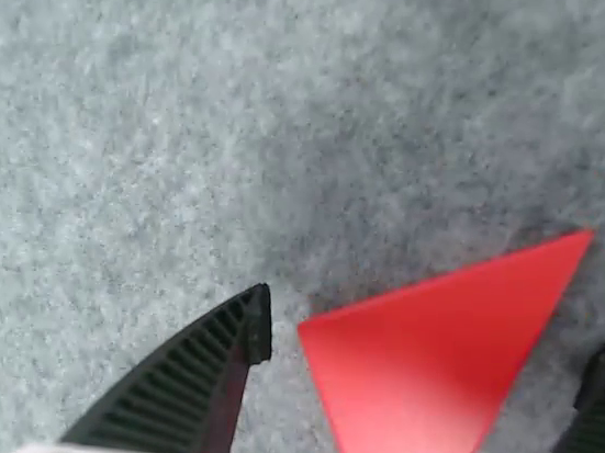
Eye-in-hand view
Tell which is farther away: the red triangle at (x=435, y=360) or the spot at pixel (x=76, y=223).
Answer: spot at pixel (x=76, y=223)
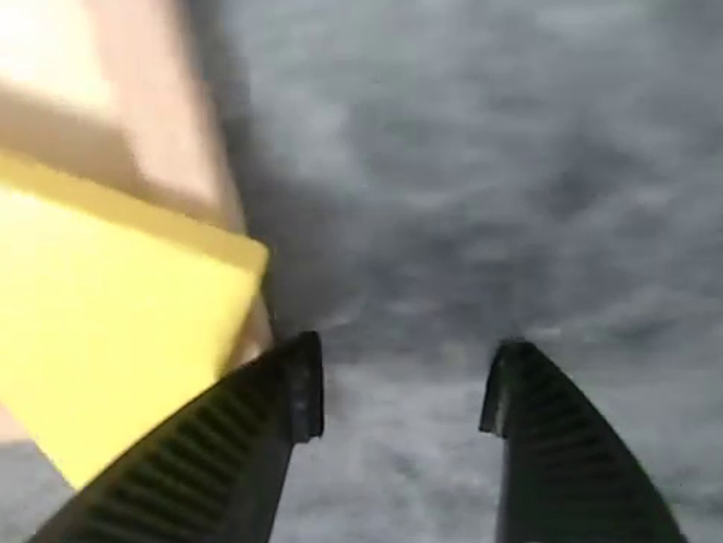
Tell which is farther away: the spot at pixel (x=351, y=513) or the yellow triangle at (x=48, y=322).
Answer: spot at pixel (x=351, y=513)
